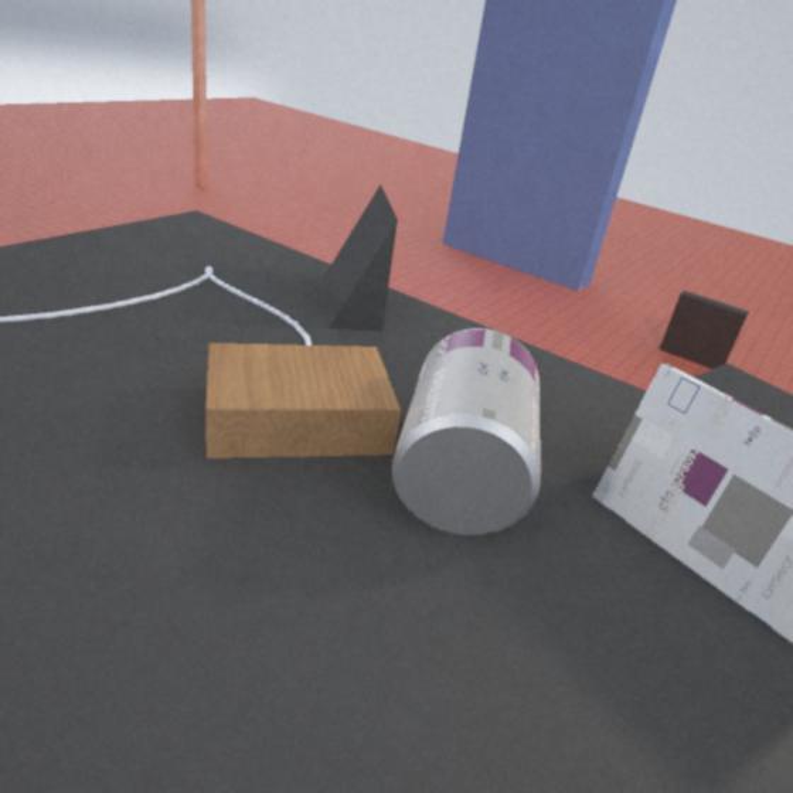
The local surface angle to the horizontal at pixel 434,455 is 90°.
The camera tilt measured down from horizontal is 31°.
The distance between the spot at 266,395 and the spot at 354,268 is 20.3 centimeters.
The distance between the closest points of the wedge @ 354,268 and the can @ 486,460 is 12.7 centimeters.
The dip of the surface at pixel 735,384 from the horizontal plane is 0°.
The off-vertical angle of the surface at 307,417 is 1°.
